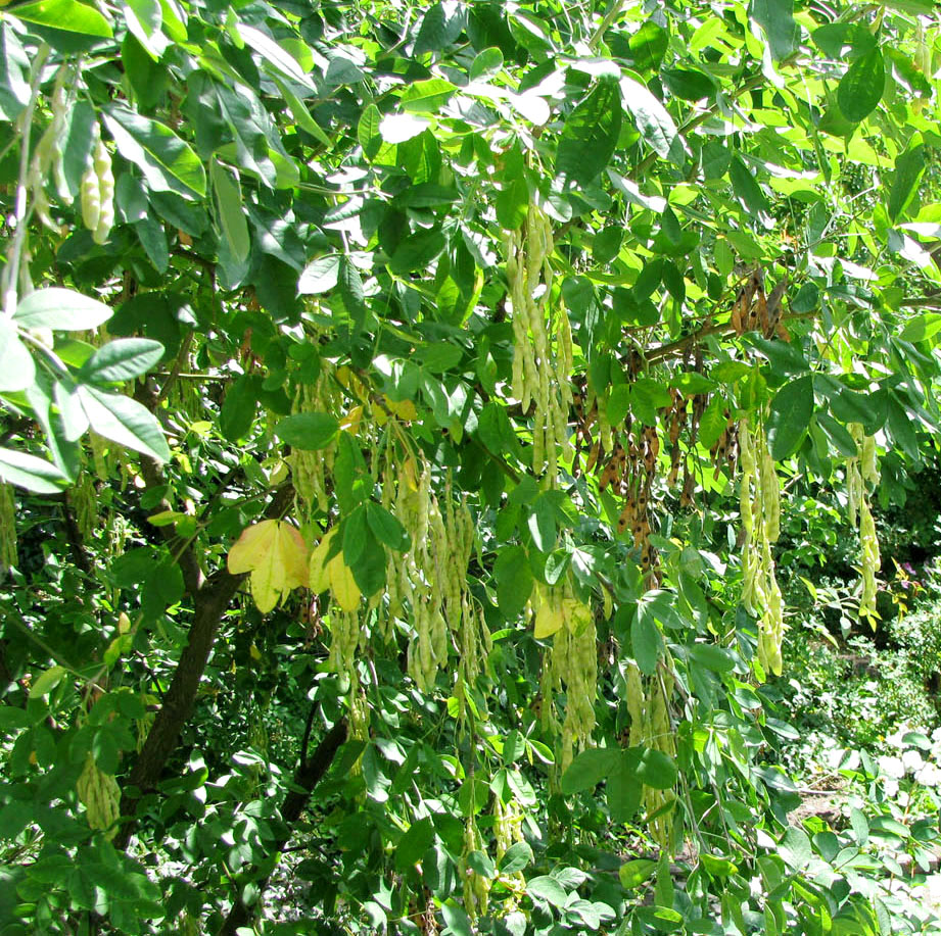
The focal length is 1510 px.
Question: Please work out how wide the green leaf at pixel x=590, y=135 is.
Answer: Roughly 35 millimeters.

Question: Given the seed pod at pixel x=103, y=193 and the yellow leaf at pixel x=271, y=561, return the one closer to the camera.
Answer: the seed pod

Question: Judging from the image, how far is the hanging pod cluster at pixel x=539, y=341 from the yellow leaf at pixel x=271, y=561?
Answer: 314 millimeters or so.

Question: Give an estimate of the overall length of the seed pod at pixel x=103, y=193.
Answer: It comes to about 58 millimeters.

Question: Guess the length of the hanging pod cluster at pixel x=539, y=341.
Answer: I'd guess 185 millimeters.

